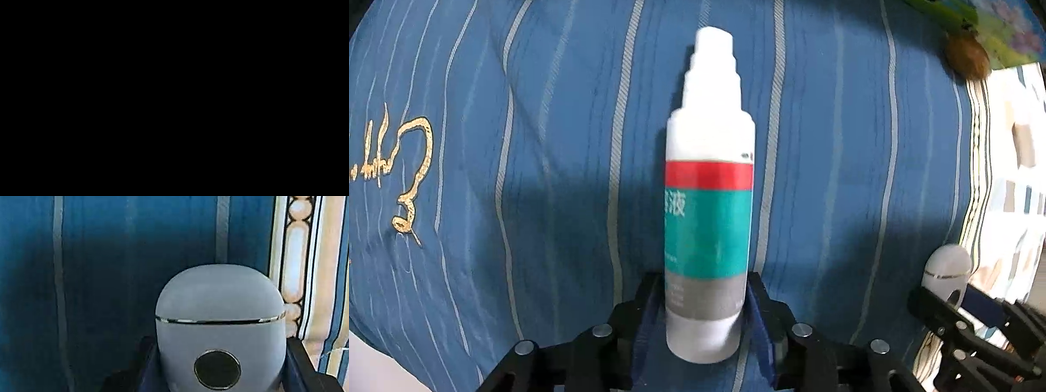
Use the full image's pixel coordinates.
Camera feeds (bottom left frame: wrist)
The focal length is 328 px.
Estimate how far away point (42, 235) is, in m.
0.109
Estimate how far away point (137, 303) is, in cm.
11.3
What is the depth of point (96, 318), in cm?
11.5
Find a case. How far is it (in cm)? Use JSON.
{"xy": [219, 342], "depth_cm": 9.6}
